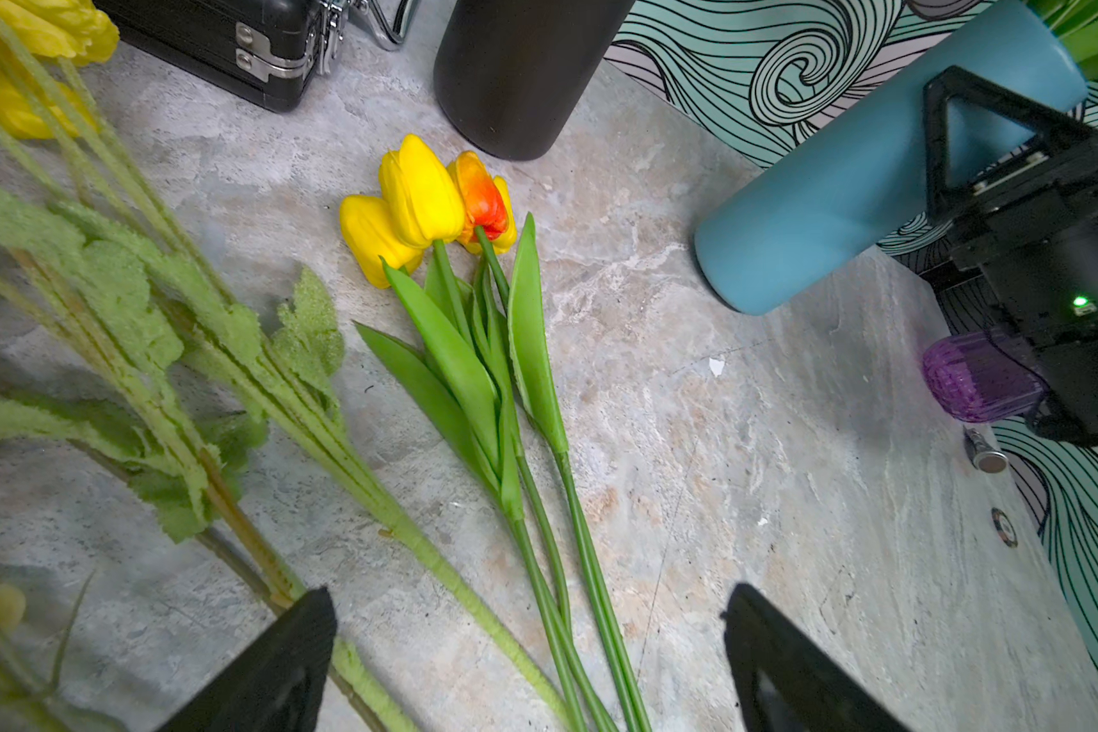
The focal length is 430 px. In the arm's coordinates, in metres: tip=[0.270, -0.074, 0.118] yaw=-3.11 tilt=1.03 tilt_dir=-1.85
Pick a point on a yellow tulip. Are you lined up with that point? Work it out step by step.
Yellow tulip: at (415, 180)
Going straight down, the gripper lands at: (404, 599)
Gap right in the picture ≈ -0.032 m, after correcting for the viewing angle (in raw pixels, the point is right of the landing spot)
Gap up in the picture ≈ 0.156 m
Picture right, in the arm's axes = (cos(yaw), sin(yaw)) = (cos(-3.11), sin(-3.11)) = (-1.000, -0.032)
Picture up, in the arm's axes = (-sin(yaw), cos(yaw)) = (0.032, -1.000)
Move = gap right × picture right + gap up × picture up = -0.032 × (-1.000, -0.032) + 0.156 × (0.032, -1.000) = (0.037, -0.155) m
Goal = tip + move = (0.270, -0.074) + (0.037, -0.155) = (0.307, -0.229) m
Distance to move = √(0.037² + (-0.155)²) = 0.159 m
Lined up (within 0.02 m)? 0.159 ≥ 0.02, so no
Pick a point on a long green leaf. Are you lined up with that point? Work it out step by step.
Long green leaf: at (526, 317)
Going straight down, the gripper lands at: (404, 599)
Gap right in the picture ≈ 0.038 m
Gap up in the picture ≈ 0.125 m
Picture right, in the arm's axes = (cos(yaw), sin(yaw)) = (cos(-3.11), sin(-3.11)) = (-1.000, -0.032)
Picture up, in the arm's axes = (-sin(yaw), cos(yaw)) = (0.032, -1.000)
Move = gap right × picture right + gap up × picture up = 0.038 × (-1.000, -0.032) + 0.125 × (0.032, -1.000) = (-0.034, -0.126) m
Goal = tip + move = (0.270, -0.074) + (-0.034, -0.126) = (0.236, -0.200) m
Distance to move = √((-0.034)² + (-0.126)²) = 0.131 m
Lined up (within 0.02 m)? 0.131 ≥ 0.02, so no
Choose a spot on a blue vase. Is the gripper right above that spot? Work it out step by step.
Blue vase: at (842, 191)
Going straight down, the gripper lands at: (404, 599)
Gap right in the picture ≈ 0.238 m
Gap up in the picture ≈ 0.232 m
Picture right, in the arm's axes = (cos(yaw), sin(yaw)) = (cos(-3.11), sin(-3.11)) = (-1.000, -0.032)
Picture up, in the arm's axes = (-sin(yaw), cos(yaw)) = (0.032, -1.000)
Move = gap right × picture right + gap up × picture up = 0.238 × (-1.000, -0.032) + 0.232 × (0.032, -1.000) = (-0.231, -0.240) m
Goal = tip + move = (0.270, -0.074) + (-0.231, -0.240) = (0.039, -0.314) m
Distance to move = √((-0.231)² + (-0.240)²) = 0.333 m
Lined up (within 0.02 m)? 0.333 ≥ 0.02, so no
